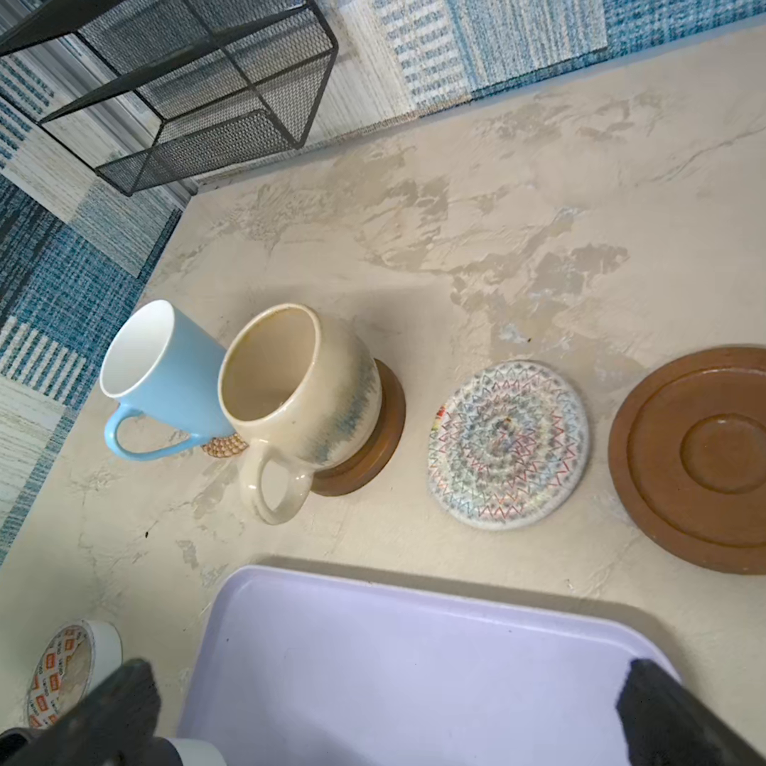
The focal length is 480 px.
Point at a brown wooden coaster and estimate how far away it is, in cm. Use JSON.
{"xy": [745, 441], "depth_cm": 24.0}
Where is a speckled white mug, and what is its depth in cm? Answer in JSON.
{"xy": [294, 406], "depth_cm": 28.8}
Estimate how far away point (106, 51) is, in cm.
60.5
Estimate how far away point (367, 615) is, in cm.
31.2
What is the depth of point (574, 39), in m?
0.43
